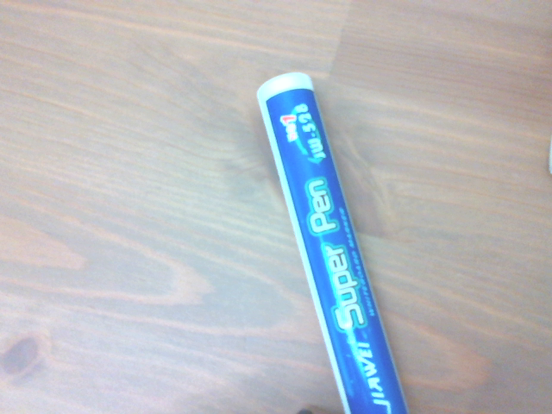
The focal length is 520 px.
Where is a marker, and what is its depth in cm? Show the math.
Location: (354, 334)
Opposite edges: (301, 256), (356, 240)
Apparent size = sqrt((356 - 301)^2 + (256 - 240)^2) = 57 px
True size: about 1.6 cm
Distance from the camera = focal length * true size / apparent size = 520 * 1.6 / 57 = 14.6 cm
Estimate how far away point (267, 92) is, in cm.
15.4
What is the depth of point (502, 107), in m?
0.164
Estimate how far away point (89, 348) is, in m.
0.157
